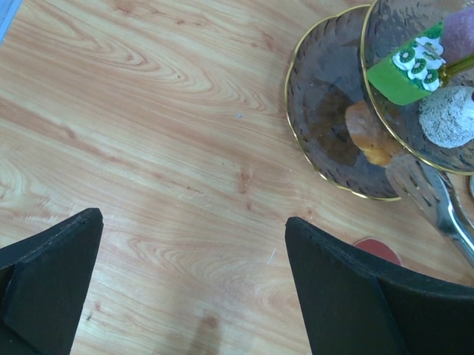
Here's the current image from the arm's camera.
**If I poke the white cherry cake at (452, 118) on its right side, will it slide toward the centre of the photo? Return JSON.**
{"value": "yes"}

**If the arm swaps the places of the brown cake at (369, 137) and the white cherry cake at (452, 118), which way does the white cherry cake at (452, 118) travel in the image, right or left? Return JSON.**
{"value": "left"}

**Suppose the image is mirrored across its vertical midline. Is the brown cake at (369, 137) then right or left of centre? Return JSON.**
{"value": "left"}

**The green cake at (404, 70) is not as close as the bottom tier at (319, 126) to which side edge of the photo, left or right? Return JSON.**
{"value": "left"}

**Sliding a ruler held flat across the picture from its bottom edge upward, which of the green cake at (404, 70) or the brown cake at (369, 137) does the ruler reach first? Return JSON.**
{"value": "the brown cake"}

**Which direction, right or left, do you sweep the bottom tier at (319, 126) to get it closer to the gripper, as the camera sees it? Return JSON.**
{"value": "left"}

